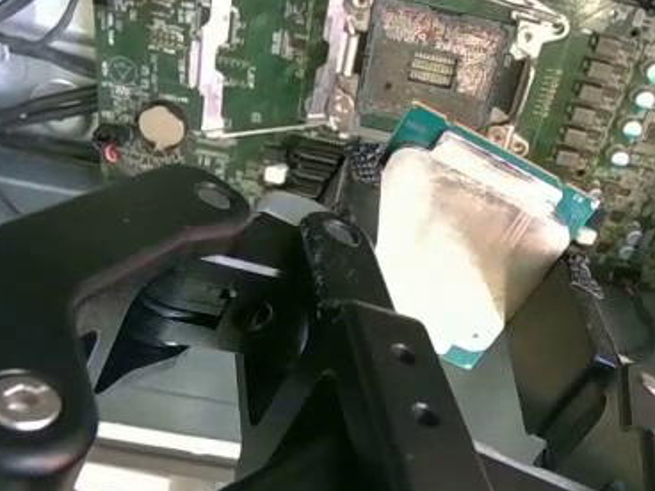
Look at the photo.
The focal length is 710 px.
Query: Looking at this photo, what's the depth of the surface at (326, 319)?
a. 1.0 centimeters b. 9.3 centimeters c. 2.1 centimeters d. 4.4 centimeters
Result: b
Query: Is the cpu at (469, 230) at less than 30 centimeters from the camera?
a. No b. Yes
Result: b
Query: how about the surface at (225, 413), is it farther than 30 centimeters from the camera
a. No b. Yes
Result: a
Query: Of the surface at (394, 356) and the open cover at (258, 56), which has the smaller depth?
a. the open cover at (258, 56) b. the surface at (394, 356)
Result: b
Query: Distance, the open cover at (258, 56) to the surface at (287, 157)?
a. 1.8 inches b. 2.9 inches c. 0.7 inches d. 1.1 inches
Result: a
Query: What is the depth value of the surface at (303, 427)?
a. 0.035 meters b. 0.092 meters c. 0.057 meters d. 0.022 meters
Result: b
